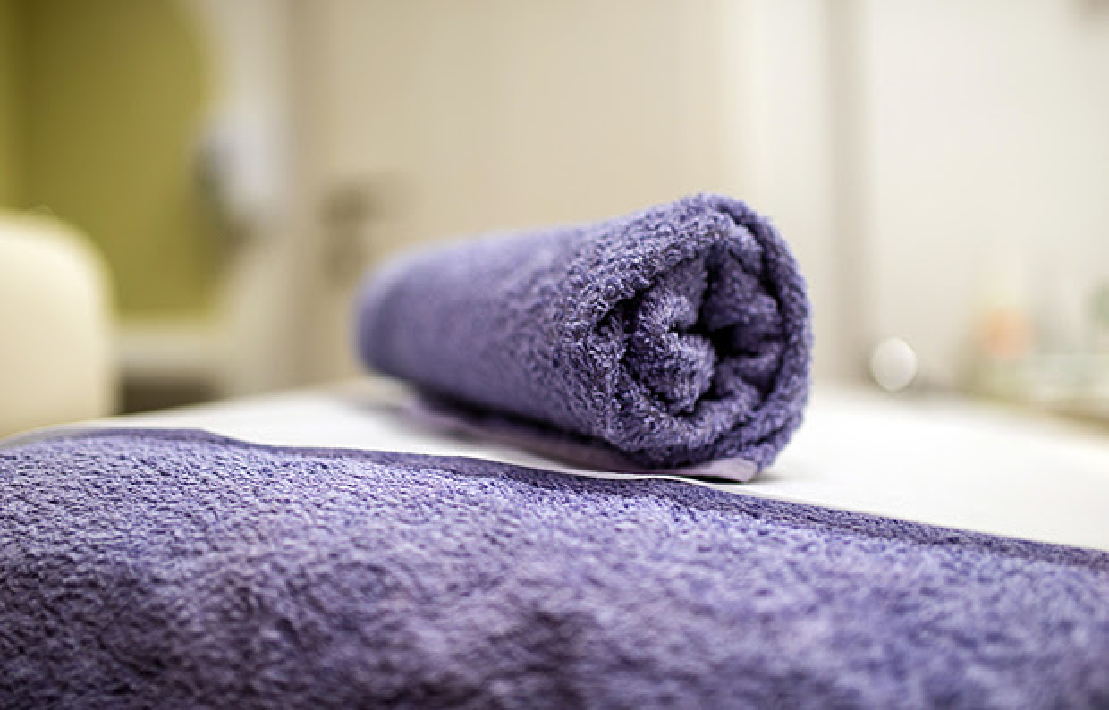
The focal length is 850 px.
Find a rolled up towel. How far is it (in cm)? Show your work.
Pixel: (610, 331)
Edges: (356, 317), (811, 346)
Span in pixels = √((811 - 356)² + (346 - 317)²) = 456 px
Physical span ≈ 23.0 cm
Distance = focal length · physical span / span in pixels = 850 · 23.0 / 456 = 42.9 cm
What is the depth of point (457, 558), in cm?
31.8
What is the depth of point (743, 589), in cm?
29.6
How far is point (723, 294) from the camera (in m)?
0.43
